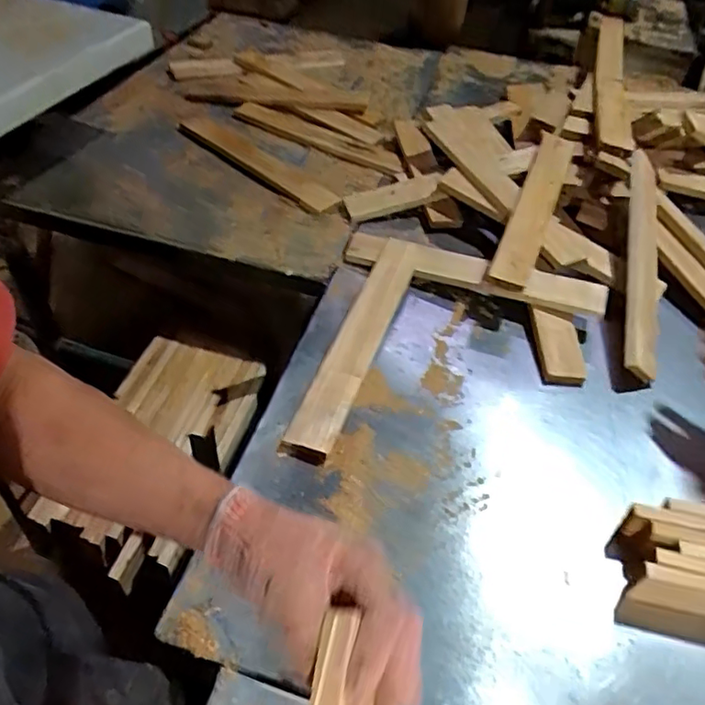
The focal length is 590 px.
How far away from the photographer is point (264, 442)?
837 millimetres

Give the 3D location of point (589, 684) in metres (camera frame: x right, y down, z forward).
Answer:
(0.269, 0.376, 0.666)

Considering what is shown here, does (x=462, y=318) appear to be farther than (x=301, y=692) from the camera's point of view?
Yes

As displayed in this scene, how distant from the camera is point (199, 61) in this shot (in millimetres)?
1899

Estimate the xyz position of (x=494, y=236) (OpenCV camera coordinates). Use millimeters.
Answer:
(284, -232, 1174)

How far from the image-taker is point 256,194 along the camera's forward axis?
1336mm

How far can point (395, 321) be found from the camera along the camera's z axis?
101.9cm

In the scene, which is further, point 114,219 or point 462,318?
point 114,219

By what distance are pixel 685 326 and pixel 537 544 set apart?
62.3 centimetres

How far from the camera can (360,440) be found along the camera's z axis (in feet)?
2.859

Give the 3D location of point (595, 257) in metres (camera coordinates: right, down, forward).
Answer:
(0.458, -0.179, 1.108)

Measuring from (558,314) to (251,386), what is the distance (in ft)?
1.921

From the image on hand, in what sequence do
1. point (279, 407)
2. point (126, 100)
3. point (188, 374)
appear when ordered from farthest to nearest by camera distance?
point (126, 100) > point (188, 374) > point (279, 407)

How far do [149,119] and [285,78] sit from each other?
475 mm

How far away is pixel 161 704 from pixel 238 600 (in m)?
0.136

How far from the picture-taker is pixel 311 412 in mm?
875

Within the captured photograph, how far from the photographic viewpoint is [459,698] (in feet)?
2.106

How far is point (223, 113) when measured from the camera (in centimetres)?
154.7

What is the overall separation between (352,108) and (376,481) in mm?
1111

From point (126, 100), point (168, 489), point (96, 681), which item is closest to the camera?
point (168, 489)

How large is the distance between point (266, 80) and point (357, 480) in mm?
1443

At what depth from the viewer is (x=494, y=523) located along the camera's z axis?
0.793m

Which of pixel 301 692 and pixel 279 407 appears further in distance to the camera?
pixel 279 407
